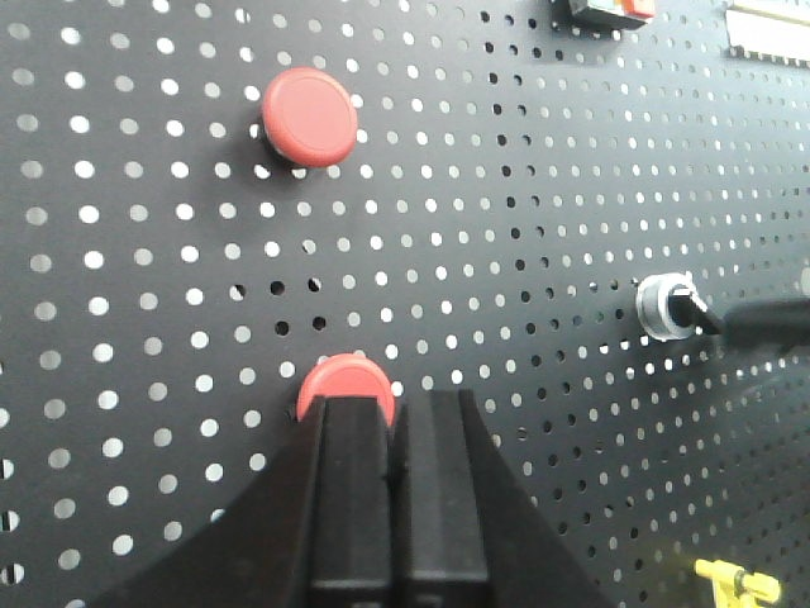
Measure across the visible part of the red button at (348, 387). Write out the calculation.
Physical size ≈ 3.5 cm
Endpoints: (301, 385), (391, 390)
Apparent size = √((391 − 301)² + (390 − 385)²) = 90 px
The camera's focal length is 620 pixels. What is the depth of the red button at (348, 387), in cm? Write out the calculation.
Depth = focal length × physical size / apparent size = 620 × 3.5 / 90 = 24.1 cm
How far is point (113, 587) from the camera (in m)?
0.20
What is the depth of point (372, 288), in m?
0.26
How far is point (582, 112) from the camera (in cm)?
34.0
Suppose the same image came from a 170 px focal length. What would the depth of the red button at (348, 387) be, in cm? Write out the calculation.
Depth = focal length × physical size / apparent size = 170 × 3.5 / 90 = 6.6 cm
